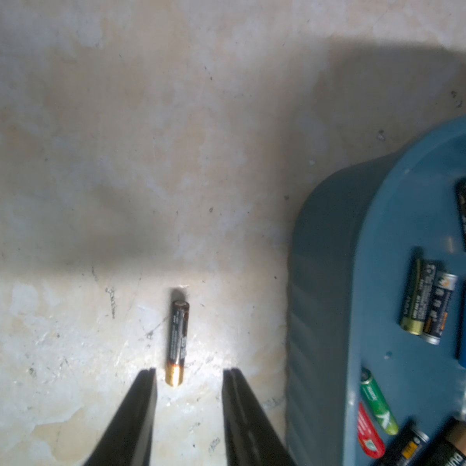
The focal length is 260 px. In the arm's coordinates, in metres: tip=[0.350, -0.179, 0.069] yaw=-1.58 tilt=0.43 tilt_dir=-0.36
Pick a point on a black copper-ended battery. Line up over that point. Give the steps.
Black copper-ended battery: pixel (180, 308)
Going straight down, the gripper lands at: (183, 328)
Offset right in the image ≈ -0.001 m
Offset up in the image ≈ 0.010 m
Image right, in the arm's axes = (cos(yaw), sin(yaw)) = (cos(-1.58), sin(-1.58)) = (-0.009, -1.000)
Image up, in the arm's axes = (-sin(yaw), cos(yaw)) = (1.000, -0.009)
Move = offset right × image right + offset up × image up = -0.001 × (-0.009, -1.000) + 0.010 × (1.000, -0.009) = (0.010, 0.001) m
Target = tip + move = (0.350, -0.179) + (0.010, 0.001) = (0.360, -0.178) m
Length of the move = √(0.010² + 0.001²) = 0.010 m
Already lined up (within 0.02 m)? 0.010 < 0.02, so yes
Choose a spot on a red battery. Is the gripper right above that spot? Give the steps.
Red battery: pixel (369, 439)
Going straight down, the gripper lands at: (183, 328)
Offset right in the image ≈ 0.113 m
Offset up in the image ≈ -0.071 m
Image right, in the arm's axes = (cos(yaw), sin(yaw)) = (cos(-1.58), sin(-1.58)) = (-0.009, -1.000)
Image up, in the arm's axes = (-sin(yaw), cos(yaw)) = (1.000, -0.009)
Move = offset right × image right + offset up × image up = 0.113 × (-0.009, -1.000) + (-0.071) × (1.000, -0.009) = (-0.072, -0.112) m
Target = tip + move = (0.350, -0.179) + (-0.072, -0.112) = (0.278, -0.291) m
Length of the move = √((-0.072)² + (-0.112)²) = 0.133 m
Lined up (within 0.02 m)? 0.133 ≥ 0.02, so no
